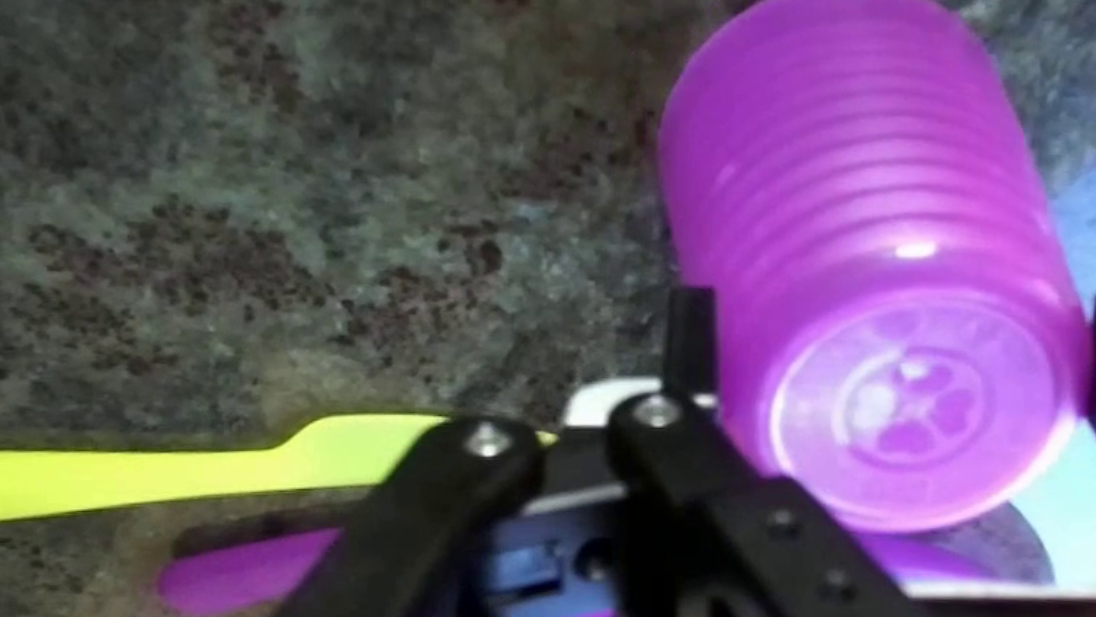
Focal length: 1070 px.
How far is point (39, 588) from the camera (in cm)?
29.3
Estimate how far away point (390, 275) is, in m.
0.24
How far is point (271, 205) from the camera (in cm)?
23.2
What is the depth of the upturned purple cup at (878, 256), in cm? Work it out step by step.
Real size ≈ 5.5 cm
Endpoints: (717, 305), (1048, 205)
Size in pixels = √((1048 − 717)² + (305 − 205)²) = 346 px
Distance from the camera = focal length × real size ÷ size in pixels = 1070 × 5.5 ÷ 346 = 17.0 cm
